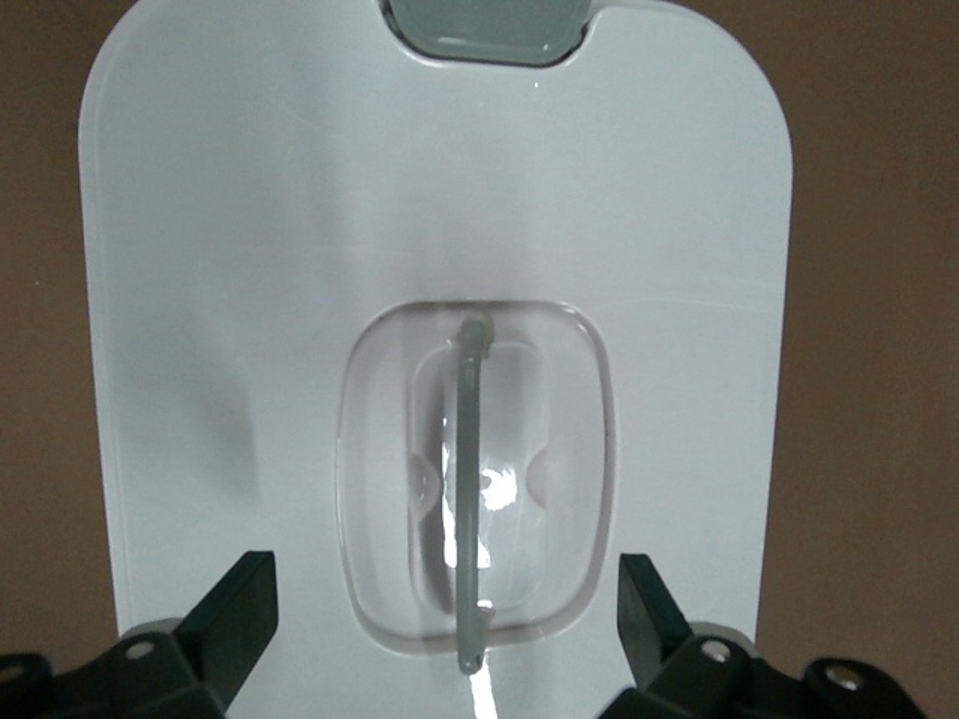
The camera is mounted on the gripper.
1. Tell me the horizontal and vertical moves to align the end effector with the handle near x=477, y=325.
A: 1 centimetre right, 7 centimetres up B: 1 centimetre right, 7 centimetres down
A
2. Advance the TCP 2.6 centimetres along its approach direction: would it remain short of the handle near x=477, y=325?
A: No B: Yes
B
